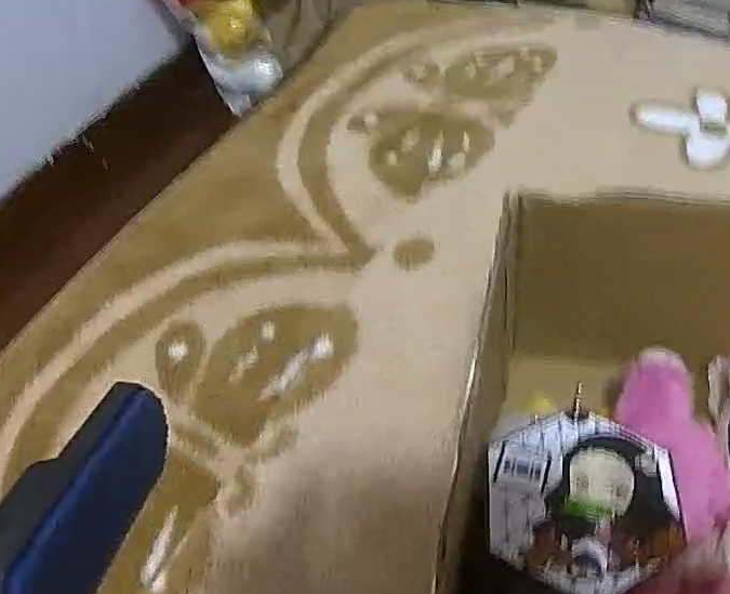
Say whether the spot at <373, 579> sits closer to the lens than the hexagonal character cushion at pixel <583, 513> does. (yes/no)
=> No.
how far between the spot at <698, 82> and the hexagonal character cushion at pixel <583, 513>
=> 0.385 meters.
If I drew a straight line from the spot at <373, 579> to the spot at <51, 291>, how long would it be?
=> 0.980 meters.
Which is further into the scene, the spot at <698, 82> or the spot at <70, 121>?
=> The spot at <70, 121>.
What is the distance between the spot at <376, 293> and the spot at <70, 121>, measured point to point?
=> 0.999 meters.
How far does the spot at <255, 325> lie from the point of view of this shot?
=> 0.364 meters.
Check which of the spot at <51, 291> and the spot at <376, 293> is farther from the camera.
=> The spot at <51, 291>.
